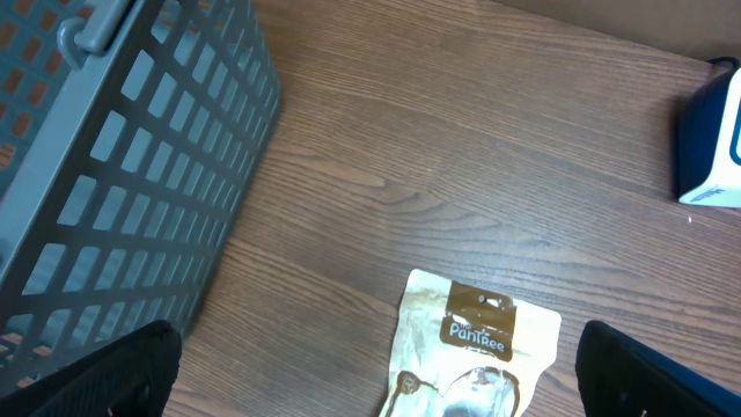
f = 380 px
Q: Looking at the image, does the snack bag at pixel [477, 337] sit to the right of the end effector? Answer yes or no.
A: yes
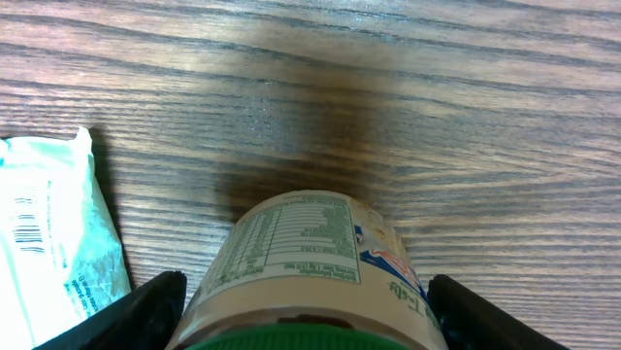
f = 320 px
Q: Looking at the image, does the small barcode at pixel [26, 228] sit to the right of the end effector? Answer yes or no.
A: no
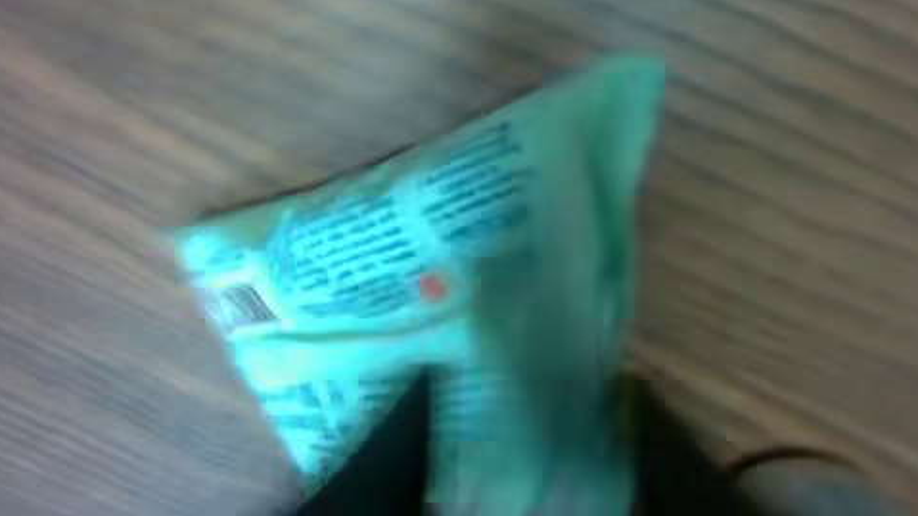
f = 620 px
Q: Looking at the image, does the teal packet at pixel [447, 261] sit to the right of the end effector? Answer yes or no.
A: no
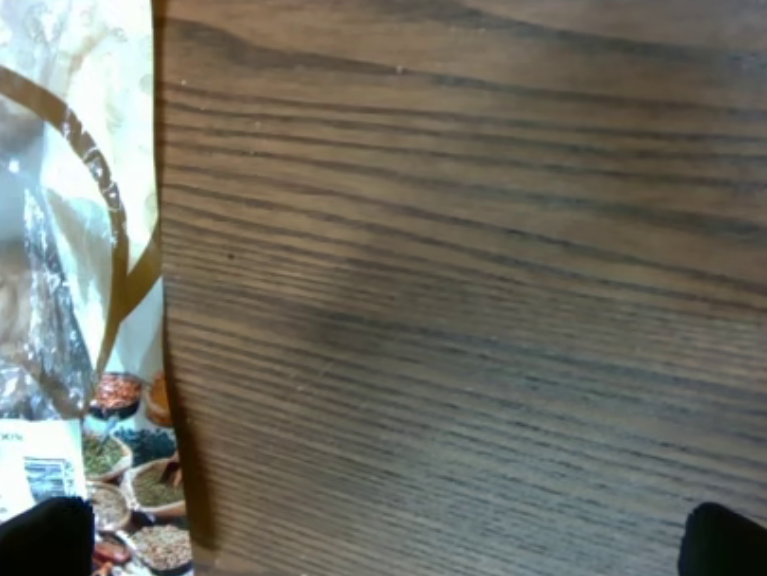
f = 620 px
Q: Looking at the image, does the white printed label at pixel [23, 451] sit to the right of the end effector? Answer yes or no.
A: no
